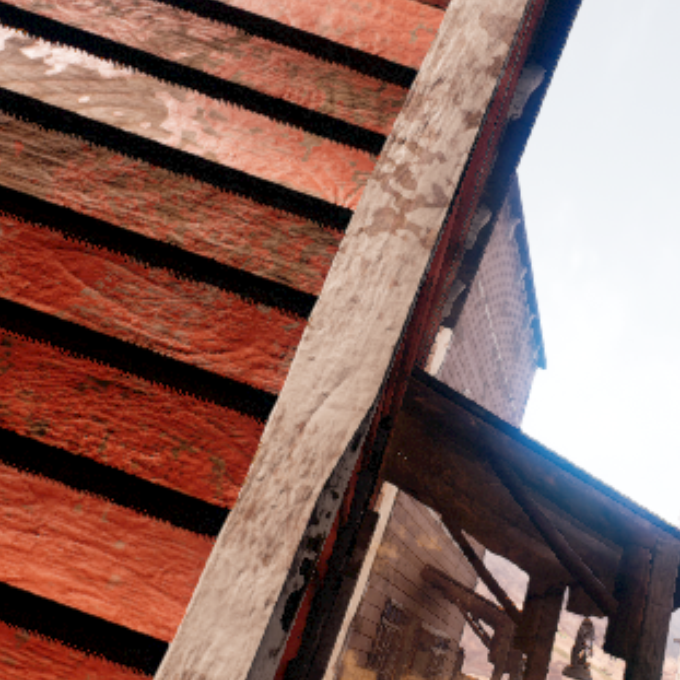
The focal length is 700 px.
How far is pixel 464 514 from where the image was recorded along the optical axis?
19.8 ft

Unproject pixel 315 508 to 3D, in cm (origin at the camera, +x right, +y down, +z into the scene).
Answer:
(-3, 29, 124)

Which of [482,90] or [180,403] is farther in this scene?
[482,90]

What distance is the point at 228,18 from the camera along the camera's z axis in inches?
67.1

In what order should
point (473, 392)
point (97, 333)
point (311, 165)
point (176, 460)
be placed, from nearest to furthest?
point (176, 460) → point (97, 333) → point (311, 165) → point (473, 392)

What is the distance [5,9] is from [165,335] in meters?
0.92

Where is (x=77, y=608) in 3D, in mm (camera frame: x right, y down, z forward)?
(-398, 417, 1193)

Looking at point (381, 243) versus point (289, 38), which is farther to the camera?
point (289, 38)

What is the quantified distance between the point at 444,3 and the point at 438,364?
10192mm

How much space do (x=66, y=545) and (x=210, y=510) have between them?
0.23 metres

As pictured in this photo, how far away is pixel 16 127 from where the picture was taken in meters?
1.57

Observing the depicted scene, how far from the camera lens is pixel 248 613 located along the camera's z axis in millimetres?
1175

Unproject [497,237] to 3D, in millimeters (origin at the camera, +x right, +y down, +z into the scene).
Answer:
(3204, -2074, 13565)

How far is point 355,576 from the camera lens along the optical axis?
4220mm

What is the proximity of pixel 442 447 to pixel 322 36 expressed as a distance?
4.00 m

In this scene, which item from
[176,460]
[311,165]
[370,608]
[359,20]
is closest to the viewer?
[176,460]

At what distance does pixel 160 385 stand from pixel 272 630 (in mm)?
474

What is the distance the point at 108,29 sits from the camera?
166 cm

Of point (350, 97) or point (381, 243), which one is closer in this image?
point (381, 243)

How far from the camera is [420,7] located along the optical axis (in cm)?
171

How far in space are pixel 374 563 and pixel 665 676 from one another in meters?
51.6

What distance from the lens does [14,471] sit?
4.24ft

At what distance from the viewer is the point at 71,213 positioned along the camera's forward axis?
148 centimetres
